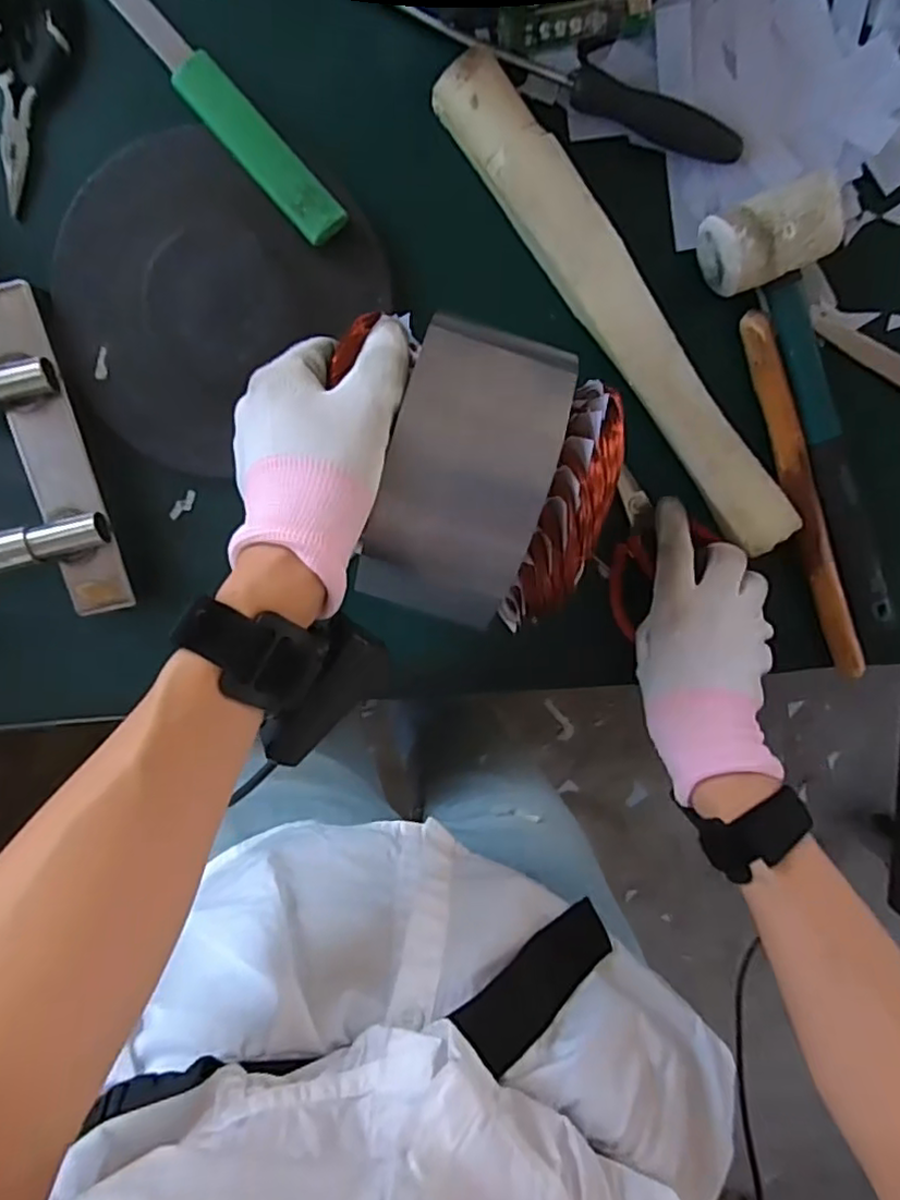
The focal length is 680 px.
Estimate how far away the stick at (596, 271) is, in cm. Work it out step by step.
Edge pixels: (452, 63), (781, 543)
Real size ≈ 34.5 cm
Size in pixels = √((781 − 452)² + (543 − 63)²) = 582 px
Depth = focal length × real size / size in pixels = 680 × 34.5 / 582 = 40.3 cm
